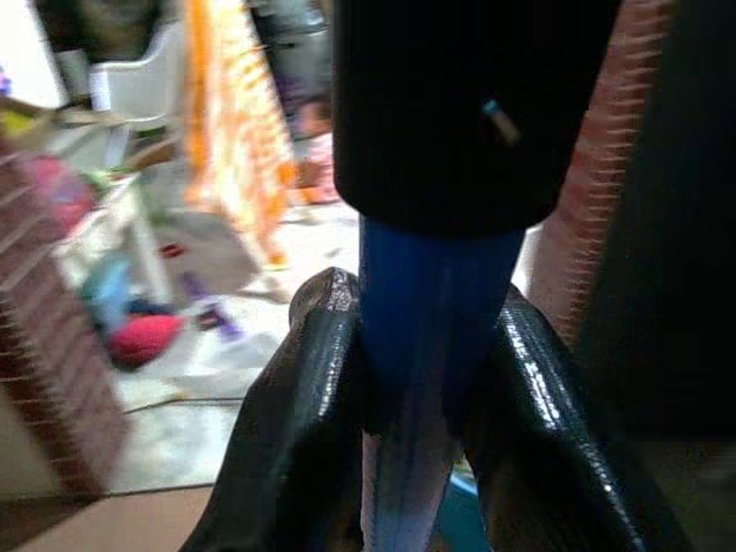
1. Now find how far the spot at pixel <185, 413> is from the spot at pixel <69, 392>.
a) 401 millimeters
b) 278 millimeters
b) 278 millimeters
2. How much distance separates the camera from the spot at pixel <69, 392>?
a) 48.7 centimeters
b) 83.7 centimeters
b) 83.7 centimeters
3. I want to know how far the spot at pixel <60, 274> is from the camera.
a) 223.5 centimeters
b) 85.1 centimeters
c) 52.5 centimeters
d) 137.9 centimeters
b) 85.1 centimeters
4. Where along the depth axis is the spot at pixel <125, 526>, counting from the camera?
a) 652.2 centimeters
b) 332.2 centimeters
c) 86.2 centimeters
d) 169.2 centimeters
c) 86.2 centimeters
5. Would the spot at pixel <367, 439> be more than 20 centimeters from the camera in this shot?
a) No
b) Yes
a) No
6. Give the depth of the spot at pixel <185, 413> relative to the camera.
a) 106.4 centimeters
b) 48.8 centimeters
a) 106.4 centimeters
